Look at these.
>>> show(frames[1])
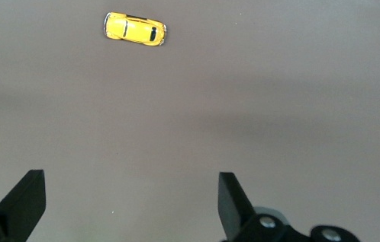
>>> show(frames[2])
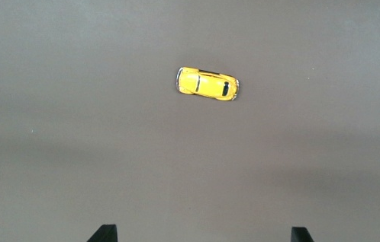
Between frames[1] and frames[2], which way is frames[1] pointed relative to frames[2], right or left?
Right
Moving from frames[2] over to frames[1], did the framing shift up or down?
Down
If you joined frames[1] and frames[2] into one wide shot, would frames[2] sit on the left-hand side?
Yes
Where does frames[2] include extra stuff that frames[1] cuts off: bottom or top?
Top
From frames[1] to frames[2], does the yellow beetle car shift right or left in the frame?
Right
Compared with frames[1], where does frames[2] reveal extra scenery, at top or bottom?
Top
